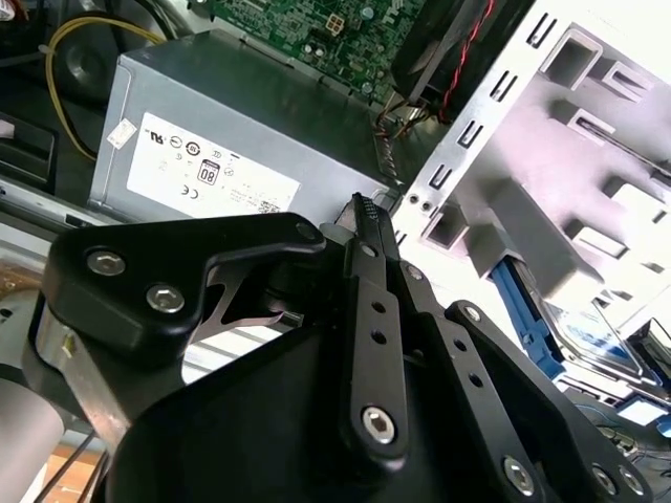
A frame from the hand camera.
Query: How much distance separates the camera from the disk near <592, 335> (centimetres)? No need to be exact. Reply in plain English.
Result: About 30 centimetres from the camera.
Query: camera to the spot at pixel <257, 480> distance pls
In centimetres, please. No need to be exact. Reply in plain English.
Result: Maybe 6 centimetres.
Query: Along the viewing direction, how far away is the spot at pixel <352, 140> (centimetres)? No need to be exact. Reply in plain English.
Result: Its depth is about 23 centimetres.
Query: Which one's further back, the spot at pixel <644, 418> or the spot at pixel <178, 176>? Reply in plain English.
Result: Farther: the spot at pixel <644, 418>
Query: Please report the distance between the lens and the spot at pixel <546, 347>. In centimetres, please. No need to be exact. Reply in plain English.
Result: 27 centimetres, roughly.
